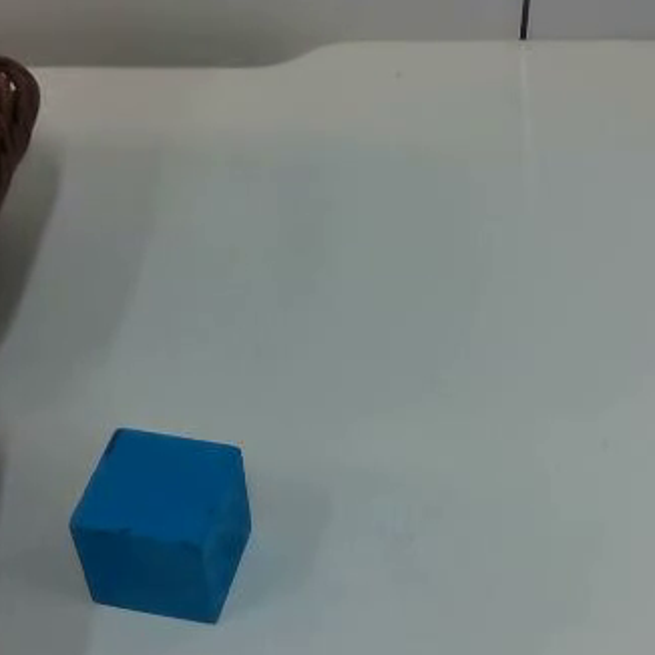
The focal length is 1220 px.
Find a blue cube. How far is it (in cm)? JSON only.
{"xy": [159, 525], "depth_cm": 43.4}
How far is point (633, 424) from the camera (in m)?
0.532
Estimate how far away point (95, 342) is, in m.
0.568
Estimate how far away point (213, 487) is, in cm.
44.7
